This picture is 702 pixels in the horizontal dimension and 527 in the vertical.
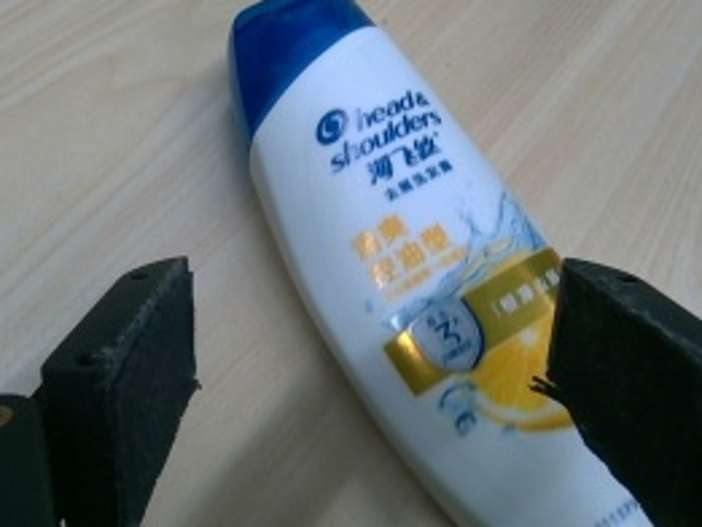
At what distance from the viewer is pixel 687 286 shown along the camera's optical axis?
0.618 ft

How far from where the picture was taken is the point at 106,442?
0.07m

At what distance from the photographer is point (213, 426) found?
0.14 meters

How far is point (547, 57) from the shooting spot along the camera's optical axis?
0.715ft

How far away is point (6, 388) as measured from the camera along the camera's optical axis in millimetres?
135

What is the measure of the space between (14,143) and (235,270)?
73mm

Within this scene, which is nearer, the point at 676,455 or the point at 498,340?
the point at 676,455

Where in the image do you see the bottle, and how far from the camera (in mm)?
(412,270), 133 mm

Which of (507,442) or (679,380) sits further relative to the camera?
(507,442)

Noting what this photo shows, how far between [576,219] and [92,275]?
14.7 centimetres

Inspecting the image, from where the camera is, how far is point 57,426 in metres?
0.07

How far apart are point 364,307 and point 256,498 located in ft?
0.17

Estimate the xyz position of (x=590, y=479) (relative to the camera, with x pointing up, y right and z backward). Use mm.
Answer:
(-43, 48, -119)

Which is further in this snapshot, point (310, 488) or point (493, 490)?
point (310, 488)

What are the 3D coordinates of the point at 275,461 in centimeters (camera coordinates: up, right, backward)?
(-4.8, -1.8, -14.1)

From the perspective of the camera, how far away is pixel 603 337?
0.09 metres

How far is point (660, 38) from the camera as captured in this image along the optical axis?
9.27 inches

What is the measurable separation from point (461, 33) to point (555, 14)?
43mm
